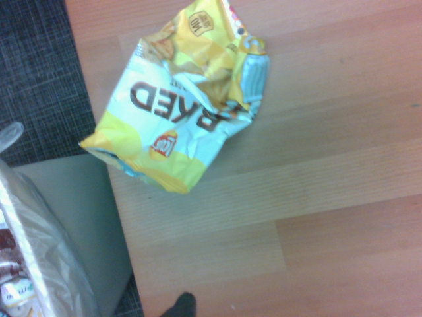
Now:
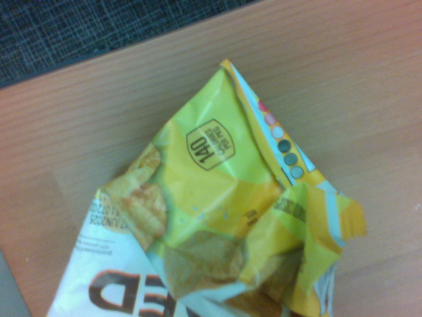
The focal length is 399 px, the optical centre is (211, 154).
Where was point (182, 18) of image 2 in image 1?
hidden
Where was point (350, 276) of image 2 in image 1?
[266, 137]
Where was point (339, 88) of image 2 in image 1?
[269, 36]
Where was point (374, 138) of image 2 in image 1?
[284, 62]
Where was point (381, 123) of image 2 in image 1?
[288, 55]
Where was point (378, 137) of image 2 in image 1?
[286, 61]
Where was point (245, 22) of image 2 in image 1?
out of view
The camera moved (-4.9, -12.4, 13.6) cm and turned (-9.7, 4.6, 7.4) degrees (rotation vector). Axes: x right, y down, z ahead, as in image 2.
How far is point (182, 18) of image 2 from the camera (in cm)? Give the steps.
In image 1: hidden, so can't triangulate
Estimated depth ≈ 60.1 cm
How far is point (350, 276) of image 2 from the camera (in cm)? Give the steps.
In image 1: (266, 137)
Lens distortion: small
With the camera's turn undone = (266, 137) rotated by (9.7, -4.6, -7.4) degrees = (227, 64)
Disparity in y = 64 − 276 = -212 px
Pixels from centre = 64 − 154 = -90 px
Depth = (focal length × move down − pixels from centre × move ahead) / disparity = (399 × (-12.4) − (-90) × 13.6) / (-212) = (-4947.6 − (-1224)) / (-212) = -3723.6 / (-212) = 17.6 cm
